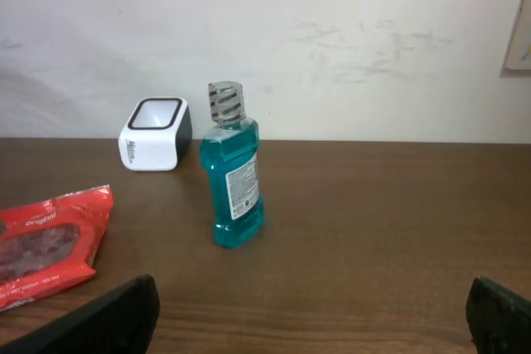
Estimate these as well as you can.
Prompt: In a list sorted by decreasing x-coordinate, would an object exactly at the image centre come after or before the red packet seen at (52, 230)?
Response: before

Prompt: For an arm entering from the right edge of the camera's view, which of the blue bottle seen at (229, 147) or the red packet seen at (52, 230) is first in line?
Response: the blue bottle

